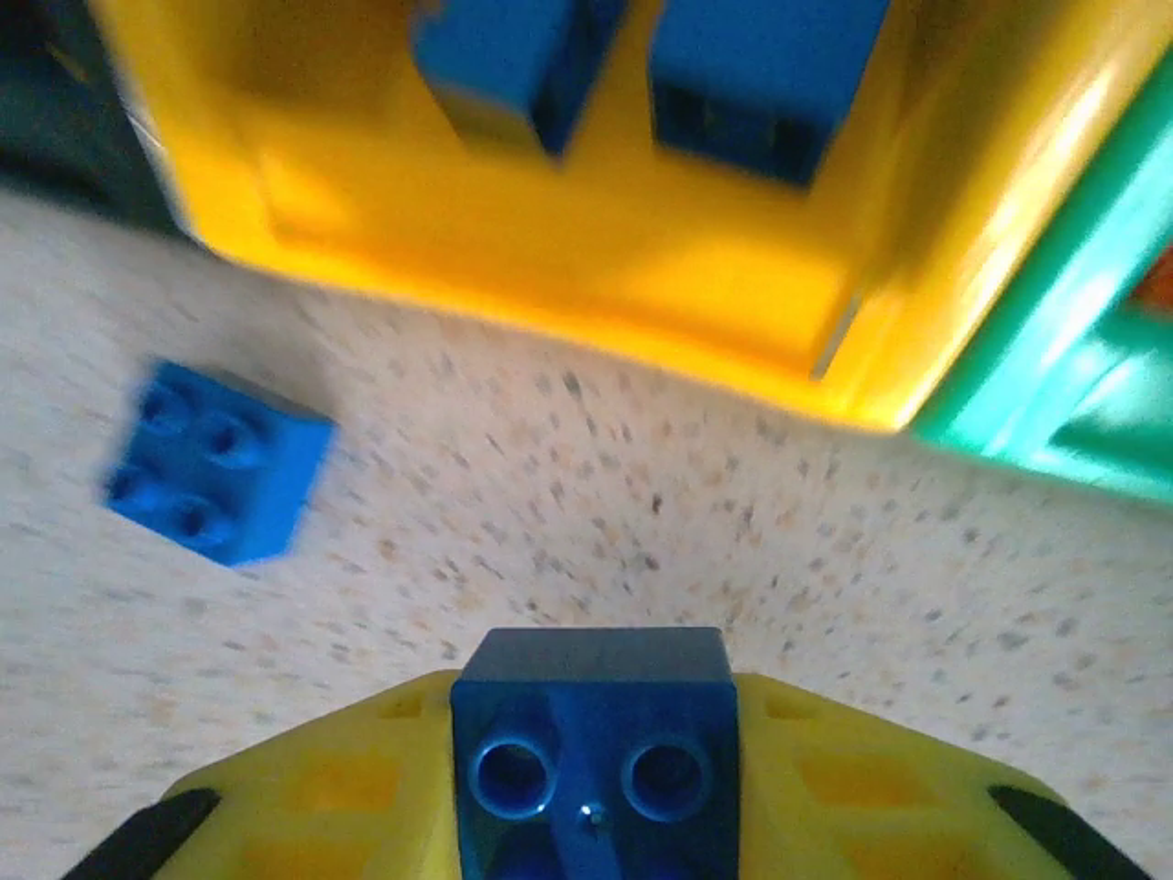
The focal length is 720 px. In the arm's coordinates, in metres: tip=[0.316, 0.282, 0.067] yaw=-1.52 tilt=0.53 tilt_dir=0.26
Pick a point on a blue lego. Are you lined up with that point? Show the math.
Blue lego: pixel (596, 741)
Spot straight below the gripper: (599, 713)
Gap right in the picture ~ 0.002 m
Gap up in the picture ~ 0.003 m
Picture right, in the arm's axes = (cos(yaw), sin(yaw)) = (cos(-1.52), sin(-1.52)) = (0.051, -0.999)
Picture up, in the arm's axes = (-sin(yaw), cos(yaw)) = (0.999, 0.051)
Move = gap right * picture right + gap up * picture up = 0.002 * (0.051, -0.999) + 0.003 * (0.999, 0.051) = (0.003, -0.002) m
Goal = tip + move = (0.316, 0.282) + (0.003, -0.002) = (0.319, 0.280) m
Length of the move = sqrt(0.003**2 + (-0.002)**2) = 0.004 m
Lined up (within 0.02 m)? 0.004 < 0.02, so yes
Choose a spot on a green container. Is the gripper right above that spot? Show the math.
Green container: pixel (1060, 385)
Spot straight below the gripper: (599, 713)
Gap right in the picture ~ 0.060 m
Gap up in the picture ~ 0.042 m
Picture right, in the arm's axes = (cos(yaw), sin(yaw)) = (cos(-1.52), sin(-1.52)) = (0.051, -0.999)
Picture up, in the arm's axes = (-sin(yaw), cos(yaw)) = (0.999, 0.051)
Move = gap right * picture right + gap up * picture up = 0.060 * (0.051, -0.999) + 0.042 * (0.999, 0.051) = (0.045, -0.058) m
Goal = tip + move = (0.316, 0.282) + (0.045, -0.058) = (0.361, 0.224) m
Length of the move = sqrt(0.045**2 + (-0.058)**2) = 0.073 m
Lined up (within 0.02 m)? 0.073 >= 0.02, so no
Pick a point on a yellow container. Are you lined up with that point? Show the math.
Yellow container: pixel (829, 301)
Spot straight below the gripper: (599, 713)
Gap right in the picture ~ 0.031 m
Gap up in the picture ~ 0.054 m
Picture right, in the arm's axes = (cos(yaw), sin(yaw)) = (cos(-1.52), sin(-1.52)) = (0.051, -0.999)
Picture up, in the arm's axes = (-sin(yaw), cos(yaw)) = (0.999, 0.051)
Move = gap right * picture right + gap up * picture up = 0.031 * (0.051, -0.999) + 0.054 * (0.999, 0.051) = (0.056, -0.028) m
Goal = tip + move = (0.316, 0.282) + (0.056, -0.028) = (0.372, 0.254) m
Length of the move = sqrt(0.056**2 + (-0.028)**2) = 0.063 m
Lined up (within 0.02 m)? 0.063 >= 0.02, so no
